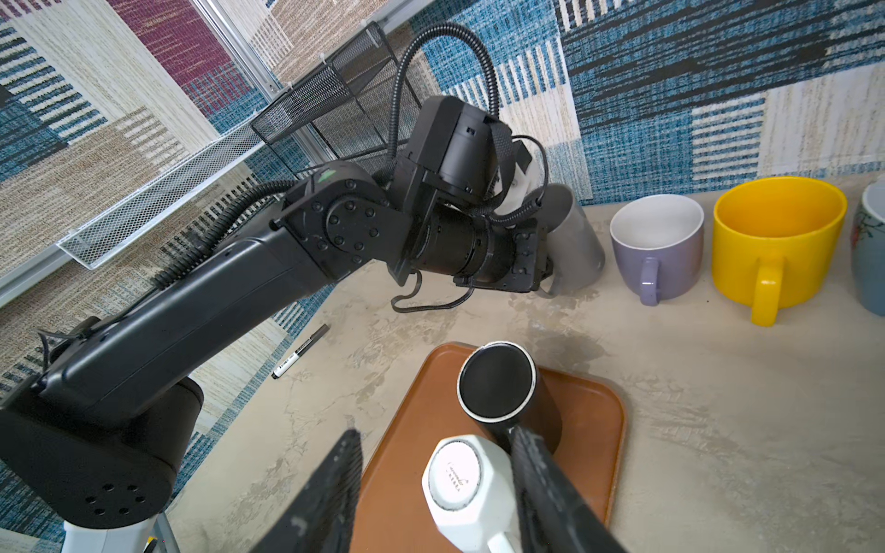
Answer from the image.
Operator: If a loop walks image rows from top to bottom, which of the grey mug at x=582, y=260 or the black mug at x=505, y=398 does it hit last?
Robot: The black mug.
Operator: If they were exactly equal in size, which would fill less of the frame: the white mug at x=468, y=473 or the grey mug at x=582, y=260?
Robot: The grey mug.
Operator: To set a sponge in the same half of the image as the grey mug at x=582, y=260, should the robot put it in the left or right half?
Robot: Right.
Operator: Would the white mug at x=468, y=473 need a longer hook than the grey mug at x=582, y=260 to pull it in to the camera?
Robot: No.
